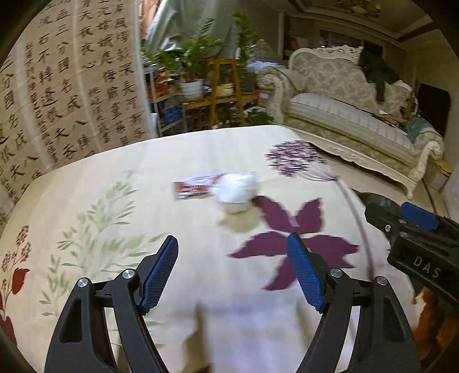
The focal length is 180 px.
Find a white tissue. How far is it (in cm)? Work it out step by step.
Position in the image: (235, 189)
Edge pixels: (213, 194), (256, 191)
Apparent span = sqrt((256 - 213)**2 + (194 - 191)**2) = 43 px
Real span ~ 4.6 cm
Distance from the camera = focal length * real span / apparent span = 180 * 4.6 / 43 = 19.3 cm
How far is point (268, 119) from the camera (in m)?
1.379
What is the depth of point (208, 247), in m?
0.166
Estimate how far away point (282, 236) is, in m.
0.173
